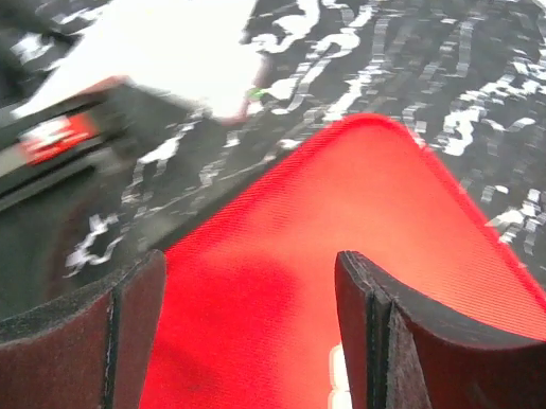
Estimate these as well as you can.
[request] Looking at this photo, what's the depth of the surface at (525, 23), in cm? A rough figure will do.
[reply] 41 centimeters
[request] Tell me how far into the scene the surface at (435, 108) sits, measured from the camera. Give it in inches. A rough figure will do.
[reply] 14 inches
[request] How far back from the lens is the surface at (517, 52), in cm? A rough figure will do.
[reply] 40 centimeters
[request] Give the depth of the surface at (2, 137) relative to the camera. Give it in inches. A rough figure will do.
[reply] 5 inches
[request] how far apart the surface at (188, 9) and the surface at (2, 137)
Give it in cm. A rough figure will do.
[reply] 7 centimeters
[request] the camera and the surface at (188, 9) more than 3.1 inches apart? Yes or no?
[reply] Yes
